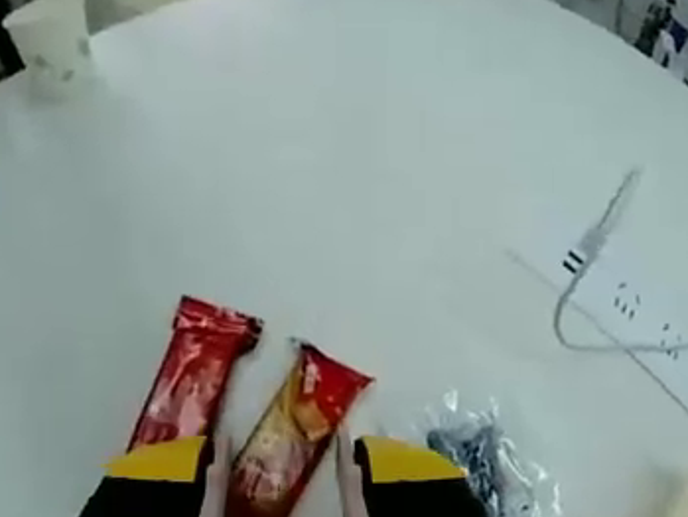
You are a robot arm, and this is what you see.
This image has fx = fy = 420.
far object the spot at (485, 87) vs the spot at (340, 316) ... The spot at (485, 87).
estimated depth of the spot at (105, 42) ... 341 mm.
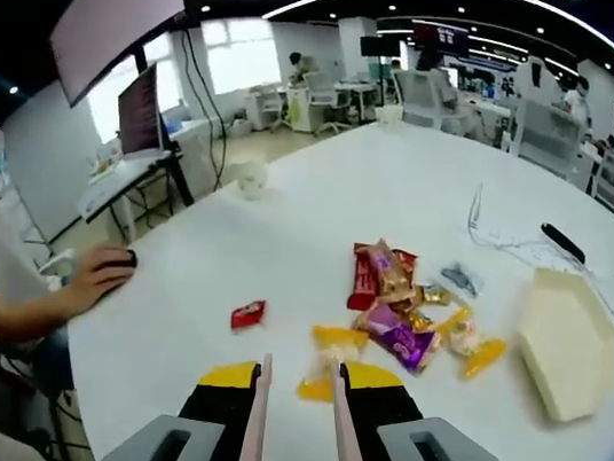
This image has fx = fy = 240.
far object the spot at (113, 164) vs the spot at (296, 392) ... The spot at (113, 164).
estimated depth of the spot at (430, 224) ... 340 mm.
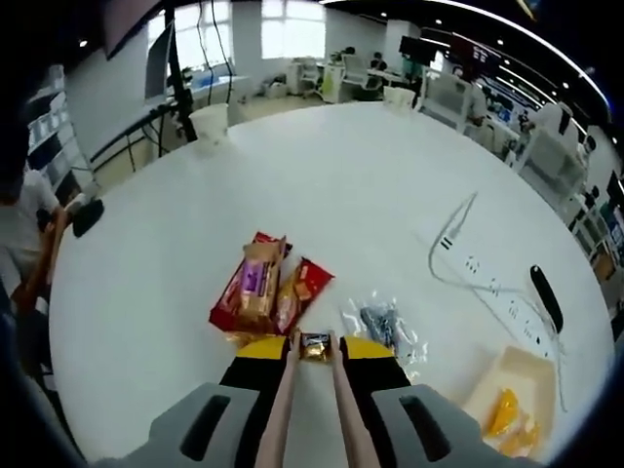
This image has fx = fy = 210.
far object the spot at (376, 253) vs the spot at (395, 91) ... The spot at (395, 91).
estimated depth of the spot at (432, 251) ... 199 mm.
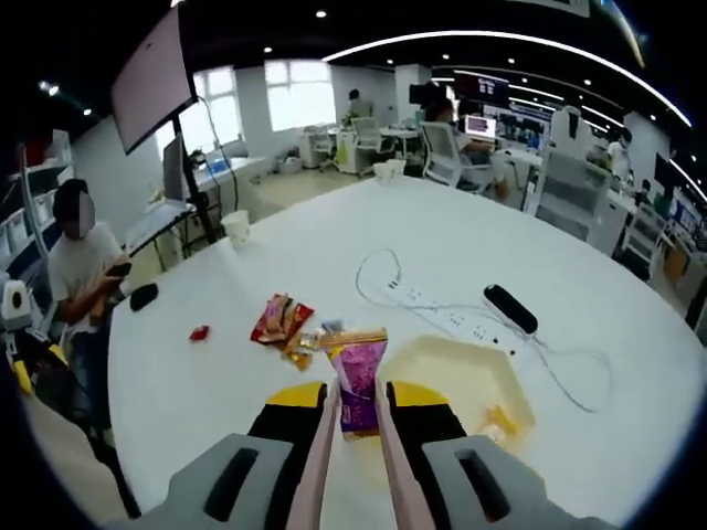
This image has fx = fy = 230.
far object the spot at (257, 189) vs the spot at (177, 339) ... The spot at (257, 189).
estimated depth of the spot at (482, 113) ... 1852 mm.
